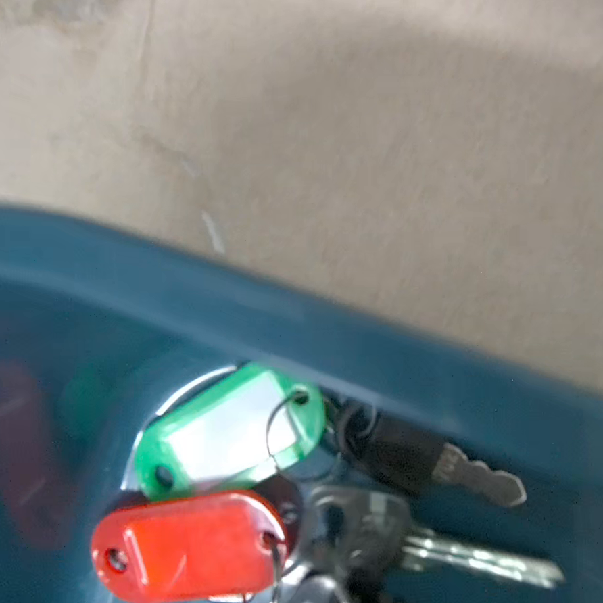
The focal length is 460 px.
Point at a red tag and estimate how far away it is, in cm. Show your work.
Pixel: (190, 547)
Endpoints: (182, 498), (198, 600)
Size in the image = √((198 - 182)² + (600 - 498)²) = 103 px
Real size ≈ 2.2 cm
Distance = focal length × real size / size in the image = 460 × 2.2 / 103 = 9.8 cm
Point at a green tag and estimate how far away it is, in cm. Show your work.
Pixel: (231, 427)
Endpoints: (203, 388), (252, 486)
Size in the image = √((252 - 203)² + (486 - 388)²) = 110 px
Real size ≈ 2.3 cm
Distance = focal length × real size / size in the image = 460 × 2.3 / 110 = 9.6 cm
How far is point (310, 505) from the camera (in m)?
0.10
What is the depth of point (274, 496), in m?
0.10
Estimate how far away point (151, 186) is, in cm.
10.5
